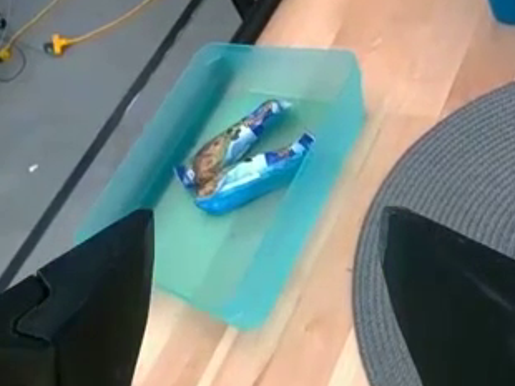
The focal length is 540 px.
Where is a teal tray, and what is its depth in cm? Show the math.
Location: (226, 255)
Opposite edges: (164, 290), (298, 48)
Apparent span = √((298 − 164)² + (290 − 48)²) = 277 px
True span ≈ 25.9 cm
Depth = focal length × true span ÷ apparent span = 540 × 25.9 ÷ 277 = 50.5 cm
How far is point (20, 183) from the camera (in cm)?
233.8
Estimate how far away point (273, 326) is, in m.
0.42
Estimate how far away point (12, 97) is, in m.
2.88
